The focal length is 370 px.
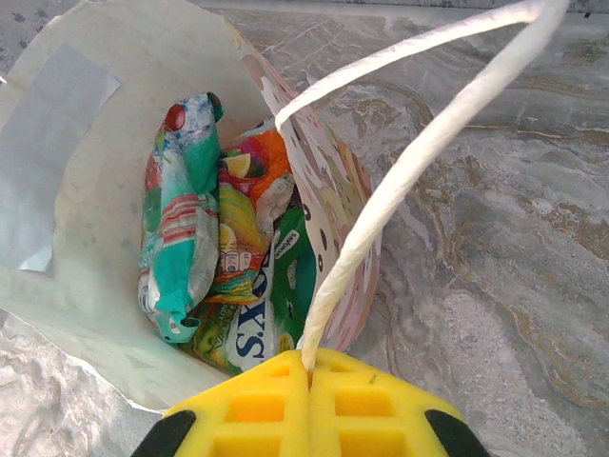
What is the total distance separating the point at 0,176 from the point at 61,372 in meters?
0.376

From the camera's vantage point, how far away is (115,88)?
0.804ft

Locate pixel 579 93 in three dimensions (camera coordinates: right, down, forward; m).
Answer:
(0.256, -0.126, 0.343)

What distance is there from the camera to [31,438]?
1.538 ft

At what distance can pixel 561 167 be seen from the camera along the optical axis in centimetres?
33.1

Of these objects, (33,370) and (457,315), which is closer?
(457,315)

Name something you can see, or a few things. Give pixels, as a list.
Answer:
- cord handle [400, 162]

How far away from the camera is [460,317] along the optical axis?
0.328 m

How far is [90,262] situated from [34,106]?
4.05 inches

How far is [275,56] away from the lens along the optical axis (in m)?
0.499

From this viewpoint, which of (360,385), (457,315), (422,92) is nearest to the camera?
(360,385)

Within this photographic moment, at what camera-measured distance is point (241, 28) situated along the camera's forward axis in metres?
0.542

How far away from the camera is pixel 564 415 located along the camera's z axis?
28.1cm

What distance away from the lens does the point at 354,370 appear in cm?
7.8

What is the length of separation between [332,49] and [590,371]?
1.401 feet

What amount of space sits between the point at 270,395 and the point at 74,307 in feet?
0.701

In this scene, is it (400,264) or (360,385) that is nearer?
(360,385)

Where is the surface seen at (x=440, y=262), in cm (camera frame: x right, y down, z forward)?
(12.6, 3.1, 34.7)
